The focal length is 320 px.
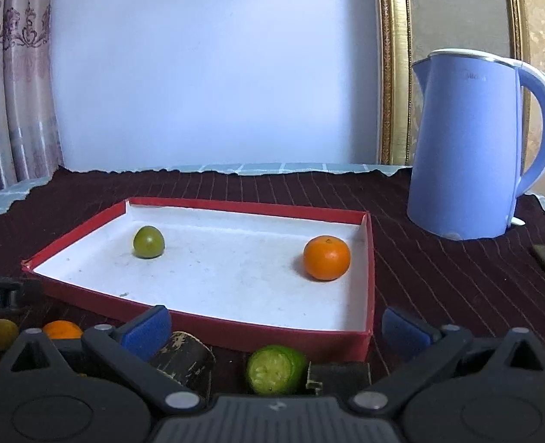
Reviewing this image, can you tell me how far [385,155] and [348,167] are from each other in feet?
0.501

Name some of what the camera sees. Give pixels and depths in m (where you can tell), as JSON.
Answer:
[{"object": "yellow fruit", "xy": [4, 333]}, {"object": "red-rimmed white tray", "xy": [218, 328], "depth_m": 0.195}, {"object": "orange", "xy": [326, 258], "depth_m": 0.270}, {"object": "blue kettle", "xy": [473, 145], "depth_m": 0.310}, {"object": "green fruit", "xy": [149, 242], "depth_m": 0.320}]

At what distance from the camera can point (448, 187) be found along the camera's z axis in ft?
1.113

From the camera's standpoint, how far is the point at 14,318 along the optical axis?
0.744 feet

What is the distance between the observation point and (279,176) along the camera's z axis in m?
0.586

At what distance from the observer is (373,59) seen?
0.765 m

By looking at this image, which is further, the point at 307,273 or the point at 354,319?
the point at 307,273

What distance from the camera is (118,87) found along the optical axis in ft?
3.148

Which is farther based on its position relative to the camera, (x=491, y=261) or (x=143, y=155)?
(x=143, y=155)

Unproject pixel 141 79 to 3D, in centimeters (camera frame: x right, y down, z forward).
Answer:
(-43.6, -47.4, 93.2)

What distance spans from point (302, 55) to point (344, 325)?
791mm

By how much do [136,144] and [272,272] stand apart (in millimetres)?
927

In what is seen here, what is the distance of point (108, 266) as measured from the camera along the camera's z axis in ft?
1.038

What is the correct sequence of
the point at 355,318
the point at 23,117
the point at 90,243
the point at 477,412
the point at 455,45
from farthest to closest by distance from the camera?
1. the point at 23,117
2. the point at 455,45
3. the point at 90,243
4. the point at 355,318
5. the point at 477,412

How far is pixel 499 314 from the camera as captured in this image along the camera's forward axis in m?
0.214

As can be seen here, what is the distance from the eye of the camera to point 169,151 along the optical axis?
1.012 meters

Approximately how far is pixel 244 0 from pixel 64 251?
0.833 meters

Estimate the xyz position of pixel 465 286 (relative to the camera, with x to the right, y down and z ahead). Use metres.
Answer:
(0.181, 0.059, 0.257)
